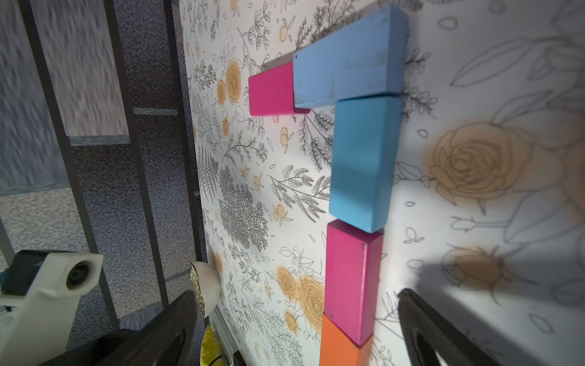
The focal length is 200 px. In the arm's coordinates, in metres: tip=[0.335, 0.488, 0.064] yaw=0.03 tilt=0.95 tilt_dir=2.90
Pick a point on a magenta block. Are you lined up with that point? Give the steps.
Magenta block: pixel (352, 279)
Where the gripper would land if lowered straight down: (347, 271)
Gap right in the image ≈ 0.004 m
Gap up in the image ≈ -0.003 m
Image right, in the arm's axes = (cos(yaw), sin(yaw)) = (cos(0.03), sin(0.03)) = (1.000, 0.030)
Image up, in the arm's axes = (-sin(yaw), cos(yaw)) = (-0.030, 1.000)
Move = gap right * image right + gap up * image up = 0.004 * (1.000, 0.030) + (-0.003) * (-0.030, 1.000) = (0.004, -0.003) m
Target = tip + move = (0.335, 0.488) + (0.004, -0.003) = (0.339, 0.485) m
Distance to move = sqrt(0.004^2 + (-0.003)^2) = 0.005 m
Lined up (within 0.02 m)? 0.005 < 0.02, so yes
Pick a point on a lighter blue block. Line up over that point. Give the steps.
Lighter blue block: pixel (363, 164)
Where the gripper would land if lowered straight down: (347, 271)
Gap right in the image ≈ 0.005 m
Gap up in the image ≈ 0.057 m
Image right, in the arm's axes = (cos(yaw), sin(yaw)) = (cos(0.03), sin(0.03)) = (1.000, 0.030)
Image up, in the arm's axes = (-sin(yaw), cos(yaw)) = (-0.030, 1.000)
Move = gap right * image right + gap up * image up = 0.005 * (1.000, 0.030) + 0.057 * (-0.030, 1.000) = (0.003, 0.057) m
Target = tip + move = (0.335, 0.488) + (0.003, 0.057) = (0.338, 0.545) m
Distance to move = sqrt(0.003^2 + 0.057^2) = 0.057 m
Lined up to begin with (within 0.02 m)? 0.057 >= 0.02, so no
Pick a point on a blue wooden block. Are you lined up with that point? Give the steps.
Blue wooden block: pixel (348, 73)
Where the gripper would land if lowered straight down: (347, 271)
Gap right in the image ≈ -0.006 m
Gap up in the image ≈ 0.095 m
Image right, in the arm's axes = (cos(yaw), sin(yaw)) = (cos(0.03), sin(0.03)) = (1.000, 0.030)
Image up, in the arm's axes = (-sin(yaw), cos(yaw)) = (-0.030, 1.000)
Move = gap right * image right + gap up * image up = -0.006 * (1.000, 0.030) + 0.095 * (-0.030, 1.000) = (-0.009, 0.095) m
Target = tip + move = (0.335, 0.488) + (-0.009, 0.095) = (0.326, 0.583) m
Distance to move = sqrt((-0.009)^2 + 0.095^2) = 0.095 m
Lined up (within 0.02 m)? 0.095 >= 0.02, so no
